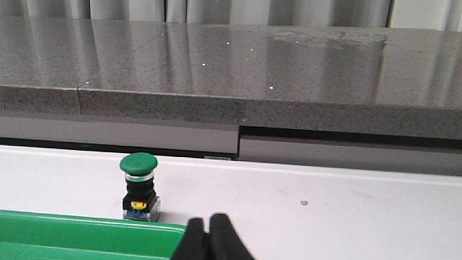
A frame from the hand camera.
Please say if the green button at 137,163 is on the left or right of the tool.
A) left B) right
A) left

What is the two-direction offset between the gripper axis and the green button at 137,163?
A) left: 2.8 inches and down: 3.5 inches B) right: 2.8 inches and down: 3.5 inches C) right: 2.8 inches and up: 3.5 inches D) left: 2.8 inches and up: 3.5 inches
A) left: 2.8 inches and down: 3.5 inches

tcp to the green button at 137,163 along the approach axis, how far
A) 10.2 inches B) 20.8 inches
A) 10.2 inches

